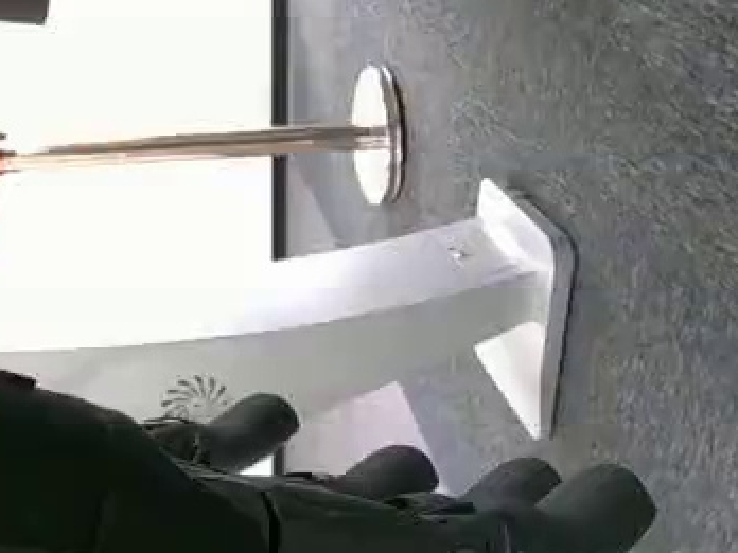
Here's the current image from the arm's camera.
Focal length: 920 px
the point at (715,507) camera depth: 1.25 meters
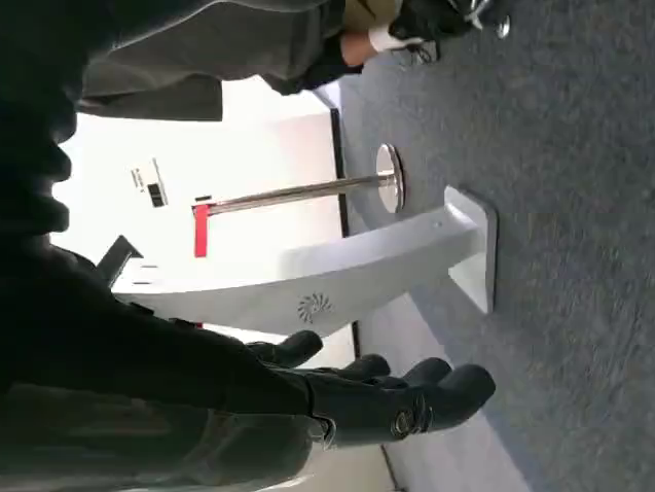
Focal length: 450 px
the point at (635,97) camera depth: 0.78 meters
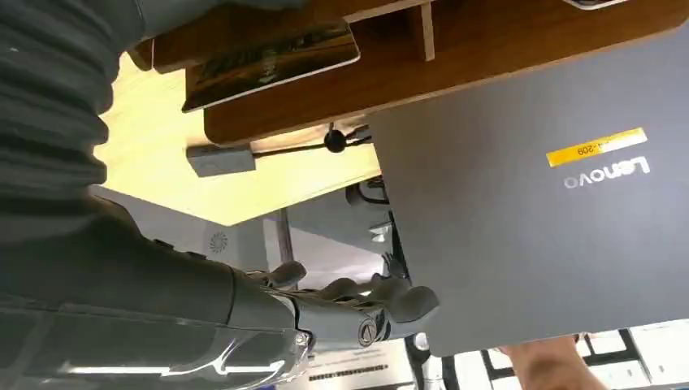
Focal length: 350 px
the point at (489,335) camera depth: 0.30 meters
